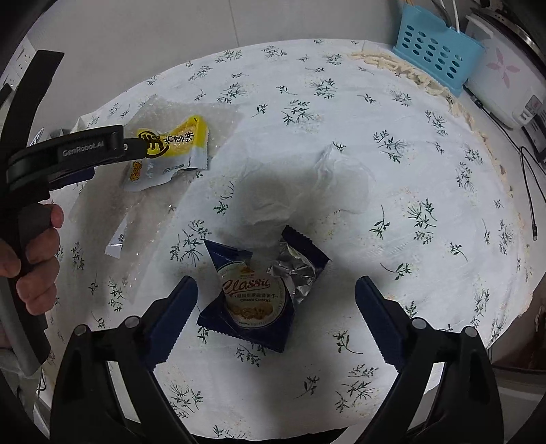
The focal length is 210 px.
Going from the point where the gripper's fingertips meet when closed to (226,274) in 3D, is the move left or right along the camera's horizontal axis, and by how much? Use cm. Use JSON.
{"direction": "left", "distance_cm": 3.5}

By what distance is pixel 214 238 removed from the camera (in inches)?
6.90

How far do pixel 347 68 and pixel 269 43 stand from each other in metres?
0.152

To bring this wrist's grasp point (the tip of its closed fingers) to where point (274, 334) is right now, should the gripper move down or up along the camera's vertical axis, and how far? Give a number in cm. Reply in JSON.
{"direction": "down", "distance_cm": 4.5}

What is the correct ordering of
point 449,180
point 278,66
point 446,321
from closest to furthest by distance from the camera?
point 446,321 < point 449,180 < point 278,66

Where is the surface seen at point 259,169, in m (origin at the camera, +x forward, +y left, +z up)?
(0.178, 0.017, 0.046)

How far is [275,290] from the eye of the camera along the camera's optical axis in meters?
0.141

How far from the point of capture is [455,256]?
0.153 meters

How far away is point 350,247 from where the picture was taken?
0.545 ft

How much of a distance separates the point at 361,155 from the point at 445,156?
0.122 metres

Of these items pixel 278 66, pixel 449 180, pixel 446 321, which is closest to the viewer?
pixel 446 321

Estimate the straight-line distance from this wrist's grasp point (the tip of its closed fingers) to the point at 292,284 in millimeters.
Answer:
17

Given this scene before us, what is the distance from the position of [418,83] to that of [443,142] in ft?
0.438

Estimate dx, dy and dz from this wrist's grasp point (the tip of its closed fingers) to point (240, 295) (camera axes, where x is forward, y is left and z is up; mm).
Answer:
(10, 27, -14)

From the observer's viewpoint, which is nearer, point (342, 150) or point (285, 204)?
point (285, 204)

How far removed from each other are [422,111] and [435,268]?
21.5cm

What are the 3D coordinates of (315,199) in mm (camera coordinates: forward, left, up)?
(163, -29, 18)

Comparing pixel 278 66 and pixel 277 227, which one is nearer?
pixel 277 227

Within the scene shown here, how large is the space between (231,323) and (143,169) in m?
0.179

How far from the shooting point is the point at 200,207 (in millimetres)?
186

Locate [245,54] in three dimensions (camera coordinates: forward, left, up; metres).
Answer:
(0.271, 0.055, 0.286)

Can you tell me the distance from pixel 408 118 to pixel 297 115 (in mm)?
147

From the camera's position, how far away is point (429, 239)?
161mm

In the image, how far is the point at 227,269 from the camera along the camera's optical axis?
5.23 inches

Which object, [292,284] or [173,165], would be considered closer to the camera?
[292,284]

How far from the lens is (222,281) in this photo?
133mm

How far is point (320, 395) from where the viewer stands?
127mm
